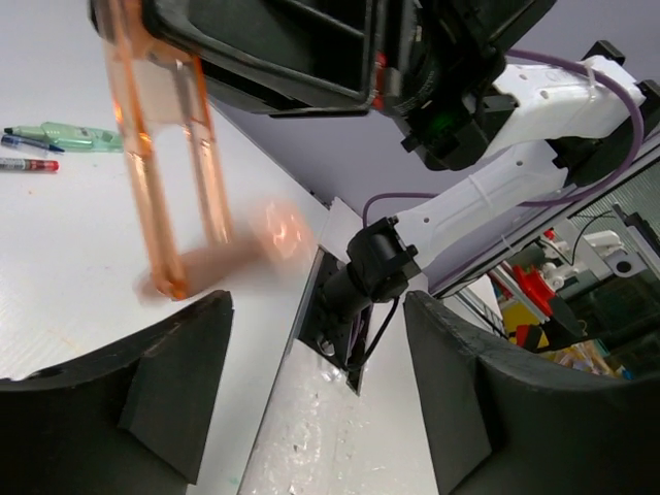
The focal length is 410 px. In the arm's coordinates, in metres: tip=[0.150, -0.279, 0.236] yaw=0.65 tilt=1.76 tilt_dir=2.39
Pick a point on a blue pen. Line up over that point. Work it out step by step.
Blue pen: pixel (12, 141)
Going straight down, the gripper lands: below the picture
Error right in the picture ~ -0.196 m
Error up in the picture ~ 0.242 m
Picture right, in the arm's axes = (cos(yaw), sin(yaw)) = (cos(0.65), sin(0.65)) = (0.796, 0.605)
Picture up, in the arm's axes = (-sin(yaw), cos(yaw)) = (-0.605, 0.796)
Move = error right * picture right + error up * picture up = -0.196 * (0.796, 0.605) + 0.242 * (-0.605, 0.796) = (-0.302, 0.074) m
Goal = tip + move = (0.150, -0.279) + (-0.302, 0.074) = (-0.152, -0.205) m
Length of the move = sqrt((-0.302)**2 + 0.074**2) = 0.311 m
Already lined up (within 0.02 m)? 0.311 >= 0.02, so no
